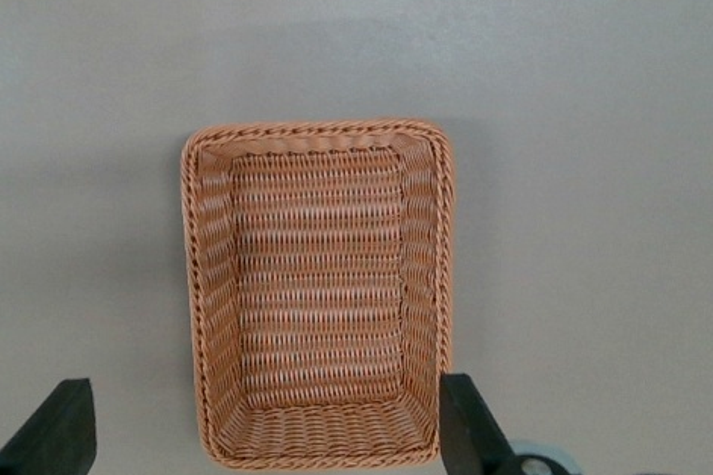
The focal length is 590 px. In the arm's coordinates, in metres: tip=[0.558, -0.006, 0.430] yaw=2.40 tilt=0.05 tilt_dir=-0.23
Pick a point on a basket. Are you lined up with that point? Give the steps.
Basket: at (318, 292)
Spot straight below the gripper: (311, 173)
Error right in the picture ≈ 0.006 m
Error up in the picture ≈ -0.123 m
Picture right, in the arm's axes = (cos(yaw), sin(yaw)) = (cos(2.40), sin(2.40)) = (-0.737, 0.675)
Picture up, in the arm's axes = (-sin(yaw), cos(yaw)) = (-0.675, -0.737)
Move = error right × picture right + error up × picture up = 0.006 × (-0.737, 0.675) + (-0.123) × (-0.675, -0.737) = (0.079, 0.095) m
Target = tip + move = (0.558, -0.006) + (0.079, 0.095) = (0.637, 0.089) m
Distance to move = √(0.079² + 0.095²) = 0.124 m
Lined up (within 0.02 m)? 0.124 ≥ 0.02, so no
